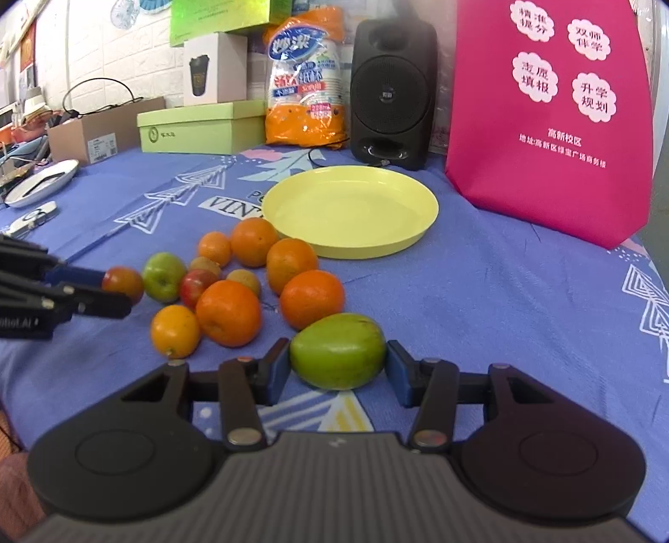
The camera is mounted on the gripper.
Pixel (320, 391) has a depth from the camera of 16.1 cm.
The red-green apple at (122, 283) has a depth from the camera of 17.7 cm.
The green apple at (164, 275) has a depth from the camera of 20.8 cm.
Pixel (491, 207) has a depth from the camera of 34.0 cm.
